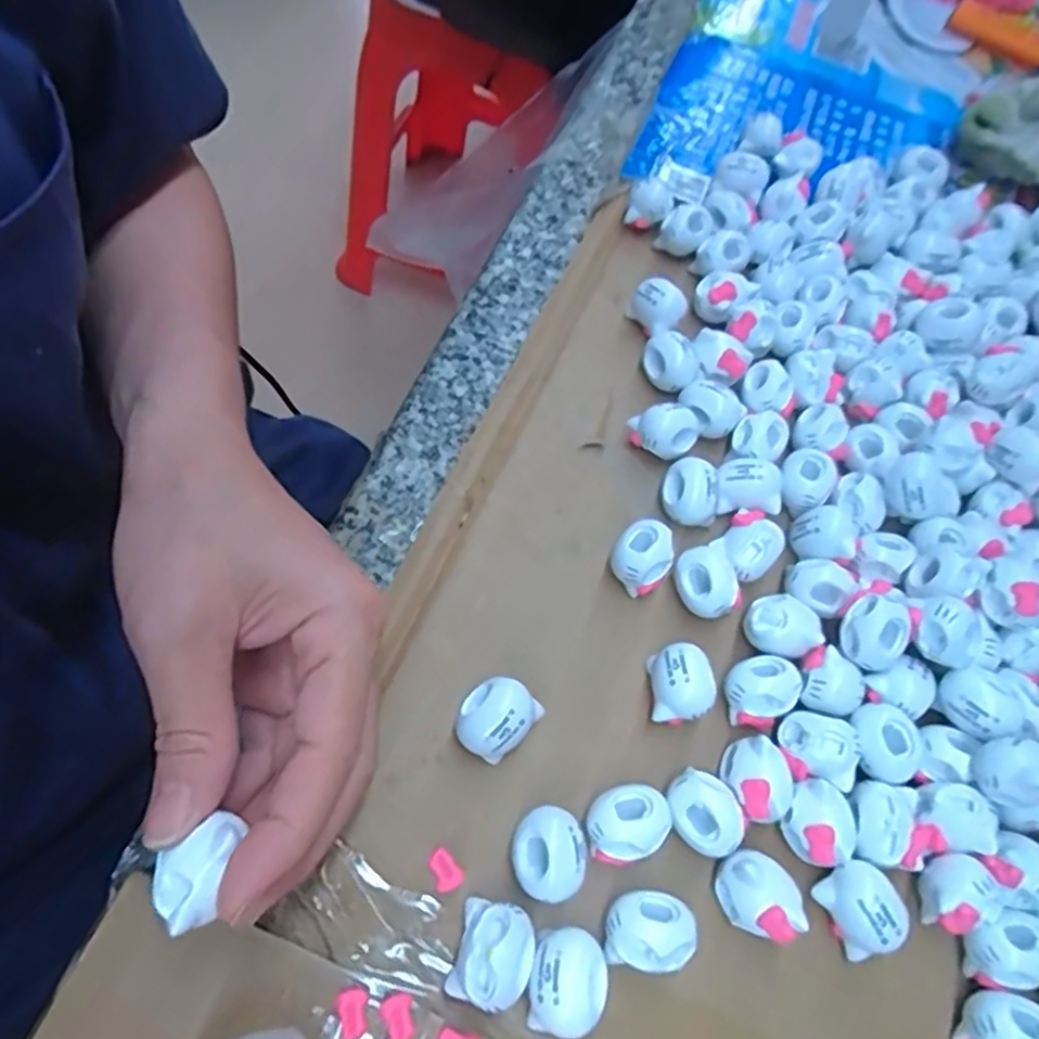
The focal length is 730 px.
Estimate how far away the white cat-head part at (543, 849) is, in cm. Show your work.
Edge pixels: (548, 805), (548, 903)
Physical size: about 3.0 cm
Apparent size = 903 - 805 = 98 px
Distance = focal length * physical size / apparent size = 730 * 3.0 / 98 = 22.3 cm
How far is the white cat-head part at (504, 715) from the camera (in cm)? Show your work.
Edge pixels: (522, 684), (468, 752)
Physical size: about 2.8 cm
Apparent size = sqrt((522 - 468)^2 + (752 - 684)^2) = 87 px
Distance = focal length * physical size / apparent size = 730 * 2.8 / 87 = 23.5 cm
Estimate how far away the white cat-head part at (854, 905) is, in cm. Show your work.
Edge pixels: (839, 866), (888, 954)
Physical size: about 3.1 cm
Apparent size = sqrt((888 - 839)^2 + (954 - 866)^2) = 101 px
Distance = focal length * physical size / apparent size = 730 * 3.1 / 101 = 22.4 cm
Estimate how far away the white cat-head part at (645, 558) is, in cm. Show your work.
Edge pixels: (641, 519), (641, 597)
Physical size: about 2.9 cm
Apparent size = 597 - 519 = 78 px
Distance = focal length * physical size / apparent size = 730 * 2.9 / 78 = 27.1 cm
